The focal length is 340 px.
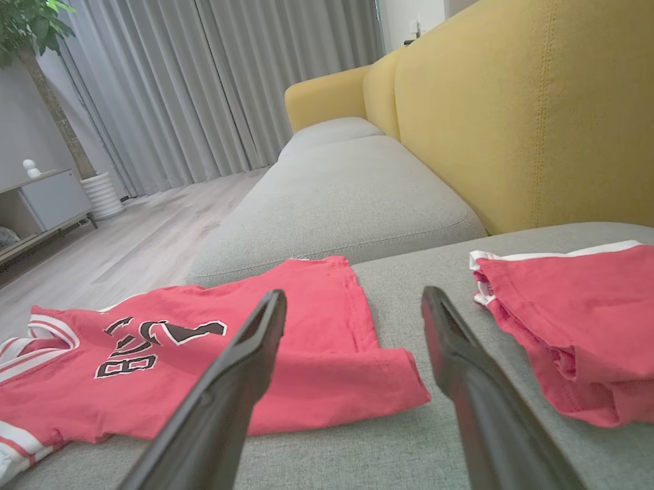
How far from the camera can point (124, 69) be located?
335.9 cm

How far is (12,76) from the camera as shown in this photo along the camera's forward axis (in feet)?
9.022

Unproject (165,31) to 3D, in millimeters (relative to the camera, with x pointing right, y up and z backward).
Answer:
(-1466, 1939, -3248)

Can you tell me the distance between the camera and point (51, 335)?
39.2cm

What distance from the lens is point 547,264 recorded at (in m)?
0.247

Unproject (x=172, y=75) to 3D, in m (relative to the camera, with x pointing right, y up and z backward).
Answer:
(-1.465, 1.601, -3.381)

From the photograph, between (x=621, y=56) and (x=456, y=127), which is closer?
(x=621, y=56)

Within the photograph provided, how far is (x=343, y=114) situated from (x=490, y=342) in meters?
2.649

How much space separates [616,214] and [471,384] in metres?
0.594

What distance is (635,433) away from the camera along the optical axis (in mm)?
152

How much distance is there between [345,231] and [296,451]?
0.424 m

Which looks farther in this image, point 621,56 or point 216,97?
point 216,97

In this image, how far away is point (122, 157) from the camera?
12.061 ft

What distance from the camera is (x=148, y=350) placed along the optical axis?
0.318m

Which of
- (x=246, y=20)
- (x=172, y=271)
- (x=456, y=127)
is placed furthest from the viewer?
(x=246, y=20)

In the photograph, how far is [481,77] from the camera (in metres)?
0.580

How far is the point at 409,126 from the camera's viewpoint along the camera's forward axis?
1263 millimetres

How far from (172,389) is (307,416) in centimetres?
11.6

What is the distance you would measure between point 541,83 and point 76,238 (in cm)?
311.8

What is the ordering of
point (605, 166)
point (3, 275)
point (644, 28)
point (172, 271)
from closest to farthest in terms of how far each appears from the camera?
1. point (644, 28)
2. point (605, 166)
3. point (172, 271)
4. point (3, 275)

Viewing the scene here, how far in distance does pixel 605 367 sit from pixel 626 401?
0.020 metres

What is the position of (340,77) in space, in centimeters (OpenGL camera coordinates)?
(10.8, 123.5, -258.0)

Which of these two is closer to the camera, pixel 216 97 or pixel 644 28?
pixel 644 28
